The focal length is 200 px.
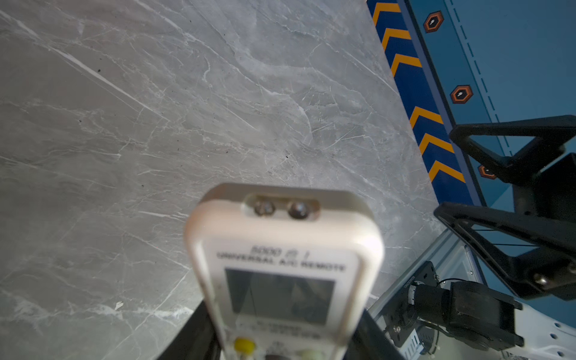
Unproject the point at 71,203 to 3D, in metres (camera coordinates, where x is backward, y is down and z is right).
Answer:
(-0.210, 0.026, -0.217)

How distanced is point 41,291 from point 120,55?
10.10 inches

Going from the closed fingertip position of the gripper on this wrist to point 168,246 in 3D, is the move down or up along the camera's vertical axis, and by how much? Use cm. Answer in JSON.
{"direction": "down", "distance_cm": 2.8}

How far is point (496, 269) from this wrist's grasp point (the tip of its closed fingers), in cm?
17.1

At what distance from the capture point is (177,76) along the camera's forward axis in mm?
287

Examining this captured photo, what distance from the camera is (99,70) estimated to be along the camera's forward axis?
0.799ft

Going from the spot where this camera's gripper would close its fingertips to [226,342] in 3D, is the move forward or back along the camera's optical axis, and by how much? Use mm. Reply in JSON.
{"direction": "back", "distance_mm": 21}

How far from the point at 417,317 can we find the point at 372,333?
0.48 m

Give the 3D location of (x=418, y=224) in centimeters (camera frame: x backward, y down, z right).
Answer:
(-49.9, 11.1, 34.1)

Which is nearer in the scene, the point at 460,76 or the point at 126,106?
the point at 126,106

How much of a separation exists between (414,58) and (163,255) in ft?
2.48

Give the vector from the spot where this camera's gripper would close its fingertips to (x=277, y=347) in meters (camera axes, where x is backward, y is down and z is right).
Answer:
(0.022, 0.006, 0.000)

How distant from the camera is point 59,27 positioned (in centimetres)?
23.3

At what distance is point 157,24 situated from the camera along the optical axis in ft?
0.95

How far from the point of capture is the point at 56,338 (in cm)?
18.7

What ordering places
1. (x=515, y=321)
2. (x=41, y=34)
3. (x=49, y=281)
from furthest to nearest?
(x=515, y=321) > (x=41, y=34) > (x=49, y=281)

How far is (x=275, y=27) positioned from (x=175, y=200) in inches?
14.12

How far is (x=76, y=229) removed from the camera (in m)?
0.21

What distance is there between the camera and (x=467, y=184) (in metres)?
0.56

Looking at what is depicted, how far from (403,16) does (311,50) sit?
37.6 centimetres

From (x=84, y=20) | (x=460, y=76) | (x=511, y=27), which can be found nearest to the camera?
(x=84, y=20)

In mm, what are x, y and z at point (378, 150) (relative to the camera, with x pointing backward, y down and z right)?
(-481, -59, 234)

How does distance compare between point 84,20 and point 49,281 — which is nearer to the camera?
point 49,281

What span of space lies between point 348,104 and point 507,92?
0.37m

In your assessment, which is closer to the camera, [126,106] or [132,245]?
[132,245]

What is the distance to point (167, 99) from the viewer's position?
0.901 feet

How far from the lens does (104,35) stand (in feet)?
0.83
